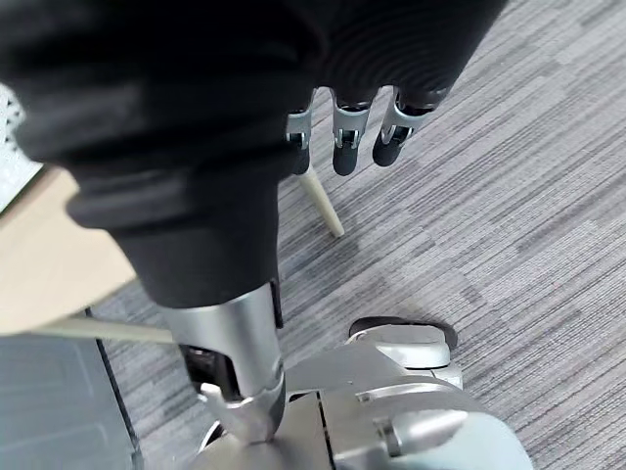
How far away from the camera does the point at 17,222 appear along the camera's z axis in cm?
26.7

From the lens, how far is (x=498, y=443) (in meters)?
0.09

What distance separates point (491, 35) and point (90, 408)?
119.9 centimetres

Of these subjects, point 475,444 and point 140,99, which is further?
point 475,444

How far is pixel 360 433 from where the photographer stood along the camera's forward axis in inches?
3.69

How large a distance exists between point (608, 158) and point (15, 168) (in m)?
0.90

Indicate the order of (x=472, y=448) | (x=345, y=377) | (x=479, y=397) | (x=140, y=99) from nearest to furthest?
1. (x=140, y=99)
2. (x=472, y=448)
3. (x=345, y=377)
4. (x=479, y=397)

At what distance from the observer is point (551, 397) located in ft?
1.57

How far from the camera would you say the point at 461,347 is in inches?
20.80

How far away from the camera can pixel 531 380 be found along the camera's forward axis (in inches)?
19.34

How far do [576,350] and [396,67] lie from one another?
0.64m

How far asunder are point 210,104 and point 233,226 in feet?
0.07

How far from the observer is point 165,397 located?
619mm

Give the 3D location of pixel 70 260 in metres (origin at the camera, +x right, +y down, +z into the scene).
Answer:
(-0.191, 0.012, 0.240)

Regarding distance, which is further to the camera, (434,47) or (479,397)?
(479,397)

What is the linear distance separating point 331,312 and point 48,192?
0.47m

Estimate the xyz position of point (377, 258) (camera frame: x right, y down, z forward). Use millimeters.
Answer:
(148, 24, 604)

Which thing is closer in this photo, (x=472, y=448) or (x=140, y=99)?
(x=140, y=99)

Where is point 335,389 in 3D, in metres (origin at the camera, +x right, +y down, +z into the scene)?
(0.013, 0.062, 0.127)

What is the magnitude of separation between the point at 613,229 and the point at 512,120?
28.3 centimetres

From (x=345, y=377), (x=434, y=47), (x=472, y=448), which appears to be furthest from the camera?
(x=345, y=377)

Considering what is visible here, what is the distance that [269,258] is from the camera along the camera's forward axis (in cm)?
6.4

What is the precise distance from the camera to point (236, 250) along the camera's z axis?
0.186 feet
